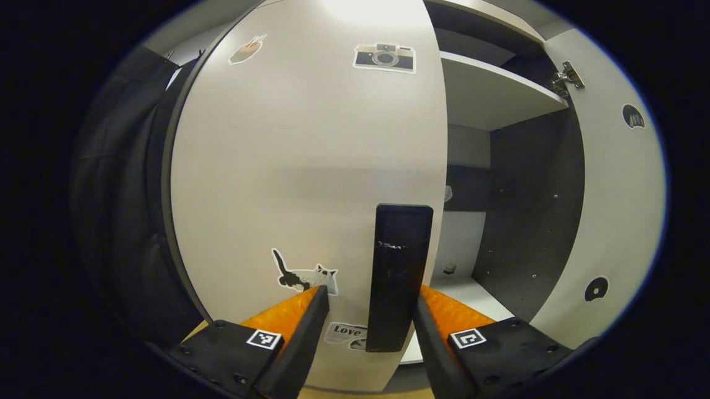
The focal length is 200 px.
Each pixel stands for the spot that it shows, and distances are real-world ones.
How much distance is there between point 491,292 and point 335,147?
48.7 cm

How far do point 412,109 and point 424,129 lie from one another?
18 mm

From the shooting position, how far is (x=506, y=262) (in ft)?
1.022

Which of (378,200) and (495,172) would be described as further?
(495,172)

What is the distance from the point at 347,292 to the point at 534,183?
36.4 cm

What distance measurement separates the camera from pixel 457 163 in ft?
1.350

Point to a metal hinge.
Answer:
(566, 76)

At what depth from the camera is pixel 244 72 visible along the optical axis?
128 mm

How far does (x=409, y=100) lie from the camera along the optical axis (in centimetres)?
11.9

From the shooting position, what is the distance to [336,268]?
0.141m

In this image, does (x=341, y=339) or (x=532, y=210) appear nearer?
(x=341, y=339)

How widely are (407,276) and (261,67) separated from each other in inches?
8.58

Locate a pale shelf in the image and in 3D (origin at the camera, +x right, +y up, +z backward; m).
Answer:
(498, 88), at (0.196, 0.176, -0.179)

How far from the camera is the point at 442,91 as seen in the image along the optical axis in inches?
4.52

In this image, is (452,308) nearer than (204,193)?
Yes

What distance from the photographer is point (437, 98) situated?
116 millimetres

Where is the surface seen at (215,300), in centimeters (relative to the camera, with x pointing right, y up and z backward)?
(-17.0, -13.8, -16.5)

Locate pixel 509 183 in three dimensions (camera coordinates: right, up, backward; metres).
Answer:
(0.327, 0.037, -0.327)

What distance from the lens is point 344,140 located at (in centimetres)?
12.8
